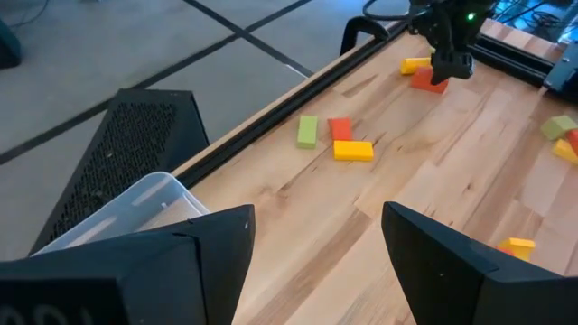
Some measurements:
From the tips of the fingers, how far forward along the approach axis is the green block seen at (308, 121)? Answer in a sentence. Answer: The green block seen at (308, 121) is 39.8 centimeters ahead.
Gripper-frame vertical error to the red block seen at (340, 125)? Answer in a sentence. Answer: The up/down move of the end effector in its own frame that lines it up with the red block seen at (340, 125) is 4.8 centimeters down.
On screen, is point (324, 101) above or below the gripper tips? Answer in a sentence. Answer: Point (324, 101) appears above the gripper tips in the photo.
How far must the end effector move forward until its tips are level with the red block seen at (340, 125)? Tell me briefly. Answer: Roughly 38.9 centimeters ahead of the tips.
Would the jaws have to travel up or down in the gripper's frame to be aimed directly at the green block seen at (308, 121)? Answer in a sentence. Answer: In the gripper's own frame, the vertical direction toward the green block seen at (308, 121) is down.
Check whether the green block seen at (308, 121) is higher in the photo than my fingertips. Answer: Yes.
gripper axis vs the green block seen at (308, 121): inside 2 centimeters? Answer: no
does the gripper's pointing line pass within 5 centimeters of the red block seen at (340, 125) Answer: no
